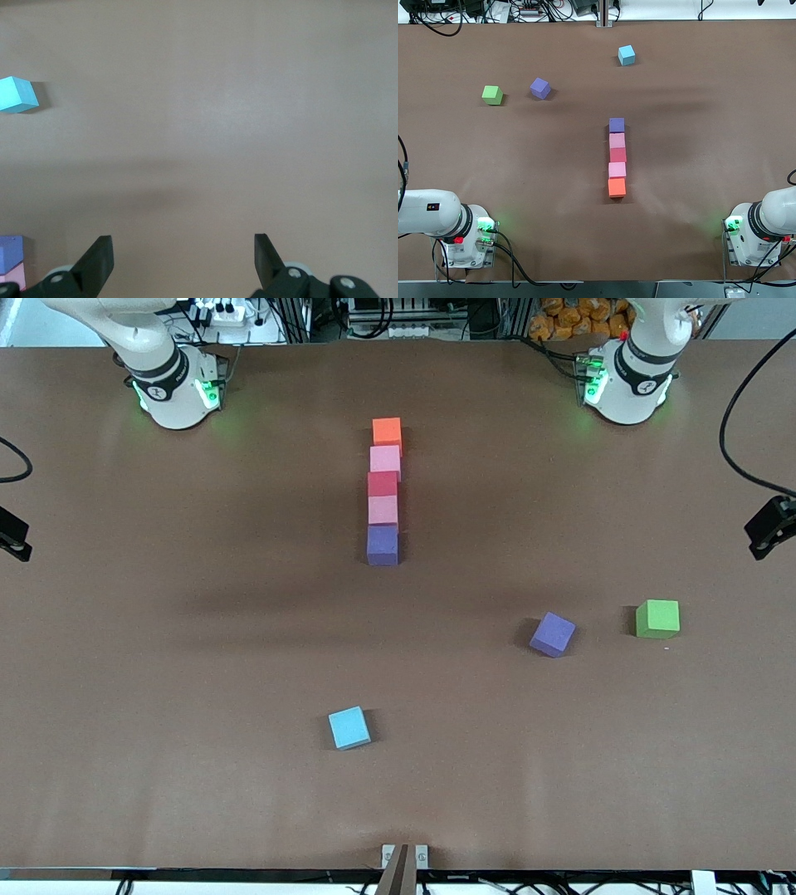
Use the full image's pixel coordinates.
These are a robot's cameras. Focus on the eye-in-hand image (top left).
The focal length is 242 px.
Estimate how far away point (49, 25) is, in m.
0.561
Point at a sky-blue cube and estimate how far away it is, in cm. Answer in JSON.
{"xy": [17, 94], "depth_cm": 51.2}
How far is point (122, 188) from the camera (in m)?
0.593
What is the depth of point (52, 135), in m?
0.580
